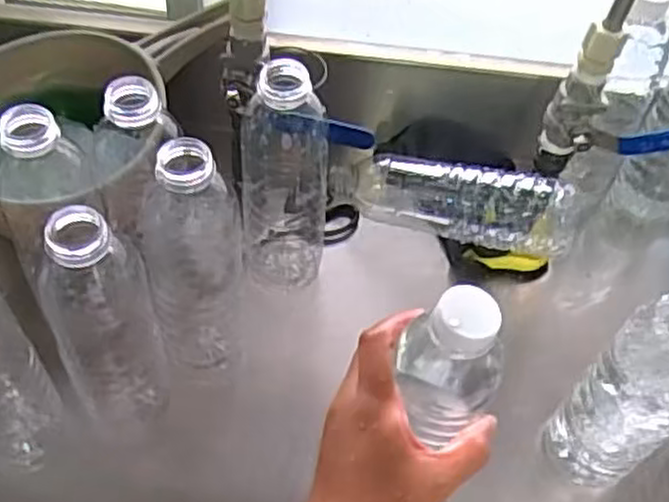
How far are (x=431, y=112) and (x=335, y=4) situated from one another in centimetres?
14.4

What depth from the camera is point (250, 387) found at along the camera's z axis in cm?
56.9

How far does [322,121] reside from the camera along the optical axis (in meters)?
0.496

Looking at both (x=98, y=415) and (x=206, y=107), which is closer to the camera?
(x=98, y=415)

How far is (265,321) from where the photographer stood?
0.592 m

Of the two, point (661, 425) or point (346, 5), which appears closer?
point (661, 425)

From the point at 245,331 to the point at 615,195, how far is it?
0.364m

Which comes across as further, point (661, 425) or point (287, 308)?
point (287, 308)

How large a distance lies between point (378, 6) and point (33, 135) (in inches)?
16.58

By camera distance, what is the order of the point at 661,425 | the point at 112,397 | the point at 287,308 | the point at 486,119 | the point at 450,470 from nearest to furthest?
the point at 450,470, the point at 661,425, the point at 112,397, the point at 287,308, the point at 486,119

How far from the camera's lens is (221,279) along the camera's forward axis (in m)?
0.591

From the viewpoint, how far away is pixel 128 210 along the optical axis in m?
0.532

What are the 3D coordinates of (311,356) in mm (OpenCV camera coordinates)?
(-18, 83, 595)

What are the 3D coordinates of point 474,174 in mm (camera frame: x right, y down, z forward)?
(110, -60, 595)

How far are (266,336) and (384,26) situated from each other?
34.7 centimetres

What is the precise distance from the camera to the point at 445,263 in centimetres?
64.8

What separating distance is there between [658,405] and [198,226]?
35.3cm

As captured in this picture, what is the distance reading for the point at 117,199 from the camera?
0.523m

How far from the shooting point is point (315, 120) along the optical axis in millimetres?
491

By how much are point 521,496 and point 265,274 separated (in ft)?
0.831

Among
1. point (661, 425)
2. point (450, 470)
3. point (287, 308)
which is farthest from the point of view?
point (287, 308)

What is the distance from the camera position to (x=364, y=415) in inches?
15.65

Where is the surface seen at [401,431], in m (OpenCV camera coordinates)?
(0.035, 0.094, 0.395)
